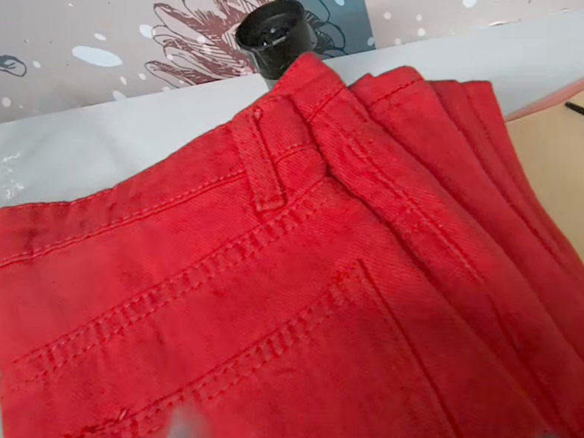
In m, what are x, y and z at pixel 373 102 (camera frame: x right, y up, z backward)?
(0.041, 0.053, -0.238)

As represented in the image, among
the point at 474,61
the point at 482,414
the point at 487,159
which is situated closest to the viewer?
the point at 482,414

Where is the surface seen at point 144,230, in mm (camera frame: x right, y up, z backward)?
(-63, -3, -229)

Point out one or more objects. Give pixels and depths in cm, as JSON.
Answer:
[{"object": "trousers", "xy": [315, 338], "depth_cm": 19.0}]

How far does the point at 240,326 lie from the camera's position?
20.2cm

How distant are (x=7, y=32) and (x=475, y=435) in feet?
2.44

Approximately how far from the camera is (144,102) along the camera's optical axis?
2.180ft

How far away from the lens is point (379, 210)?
20.8 centimetres

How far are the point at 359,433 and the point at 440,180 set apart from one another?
0.348 ft

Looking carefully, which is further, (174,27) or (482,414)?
(174,27)

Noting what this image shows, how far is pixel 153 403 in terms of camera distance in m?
0.20

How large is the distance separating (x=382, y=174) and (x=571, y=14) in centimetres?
39.7

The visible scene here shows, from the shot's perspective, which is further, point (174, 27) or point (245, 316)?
point (174, 27)

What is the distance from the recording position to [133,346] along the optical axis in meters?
0.21

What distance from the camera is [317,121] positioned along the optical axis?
23.4cm

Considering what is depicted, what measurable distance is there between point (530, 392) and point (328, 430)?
2.72 inches

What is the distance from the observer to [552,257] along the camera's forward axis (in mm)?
205

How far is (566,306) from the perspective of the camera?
0.613 feet
